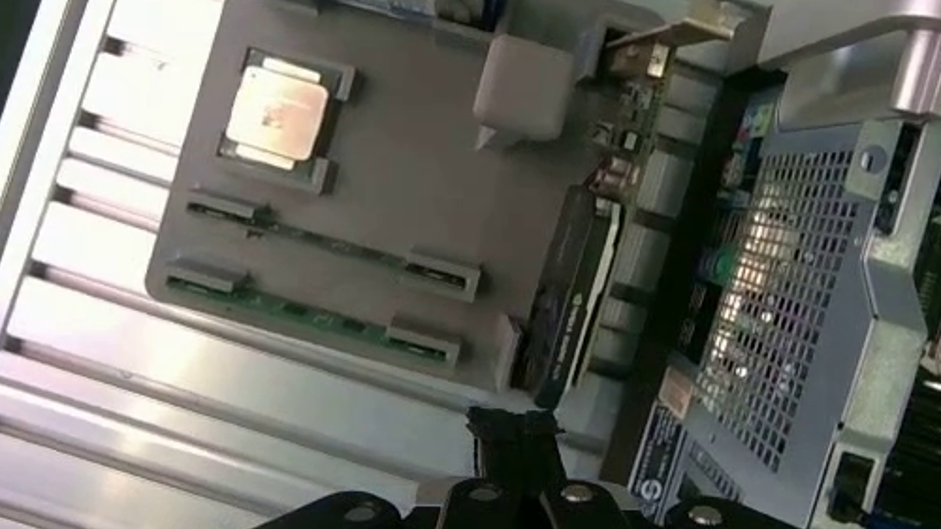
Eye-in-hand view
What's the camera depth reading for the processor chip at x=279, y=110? 35.5 centimetres
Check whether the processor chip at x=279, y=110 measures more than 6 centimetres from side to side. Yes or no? No
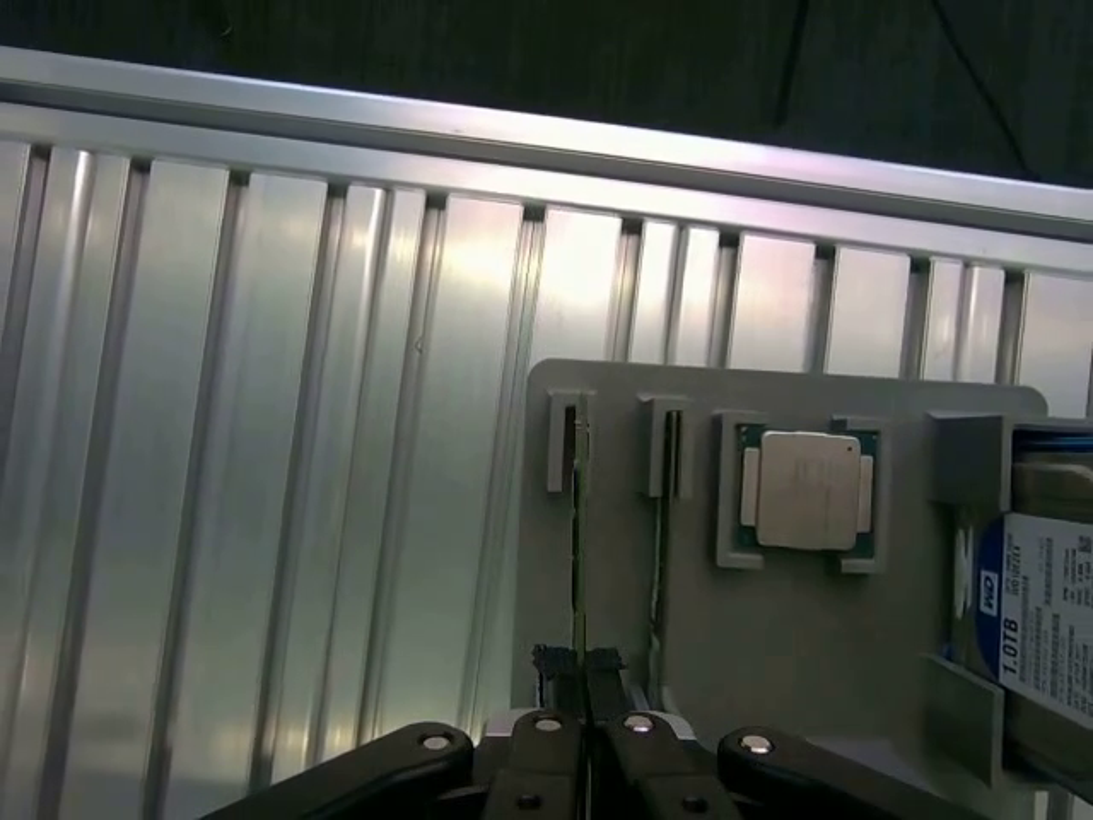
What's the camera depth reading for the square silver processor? 24.6 centimetres
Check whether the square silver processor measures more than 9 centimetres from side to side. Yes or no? No
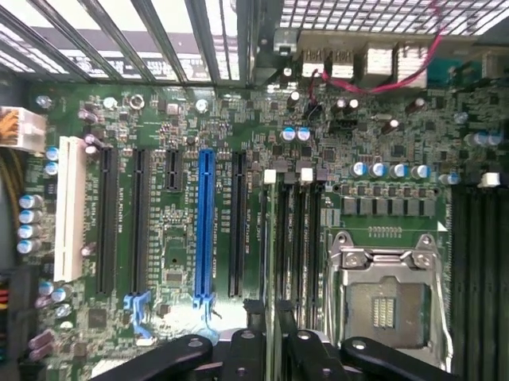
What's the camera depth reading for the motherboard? 20.0 centimetres
